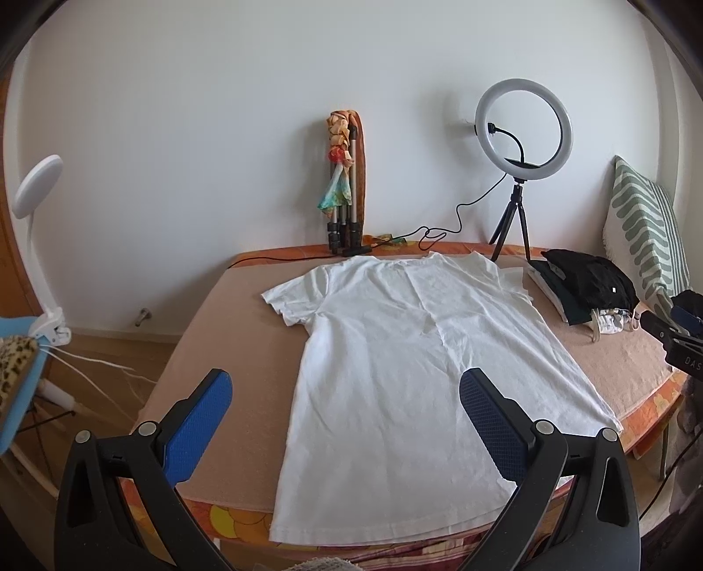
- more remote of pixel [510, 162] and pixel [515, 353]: pixel [510, 162]
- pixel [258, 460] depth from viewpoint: 0.231 meters
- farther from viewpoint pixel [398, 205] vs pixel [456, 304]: pixel [398, 205]
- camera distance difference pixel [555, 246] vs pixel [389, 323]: 0.297 meters
